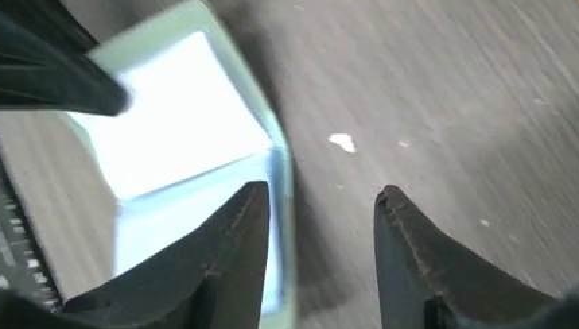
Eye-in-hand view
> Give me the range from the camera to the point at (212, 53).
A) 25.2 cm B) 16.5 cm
A)
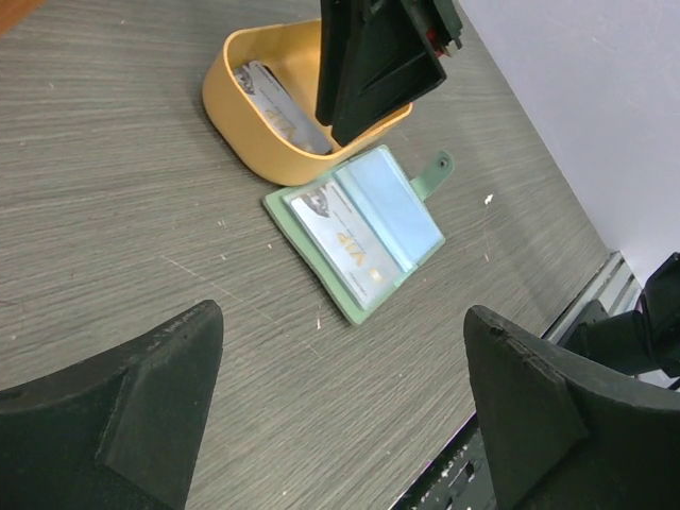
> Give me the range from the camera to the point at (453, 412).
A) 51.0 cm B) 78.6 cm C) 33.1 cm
C)
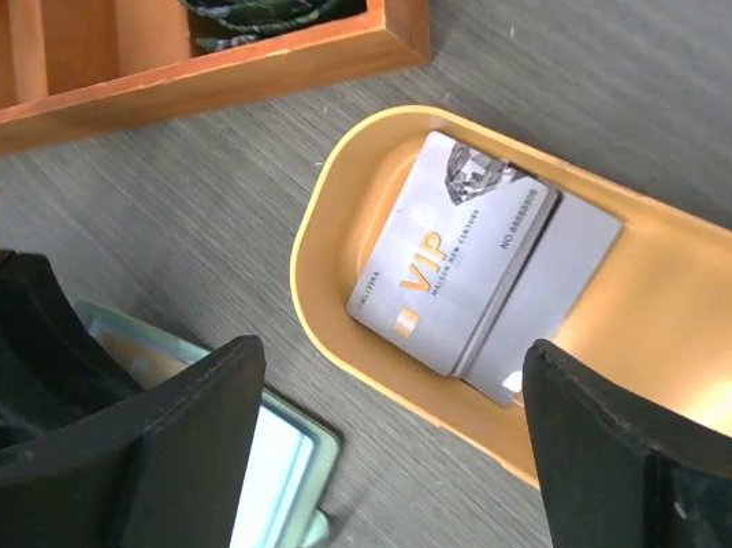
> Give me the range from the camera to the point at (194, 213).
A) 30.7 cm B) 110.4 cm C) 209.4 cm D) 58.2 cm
A)
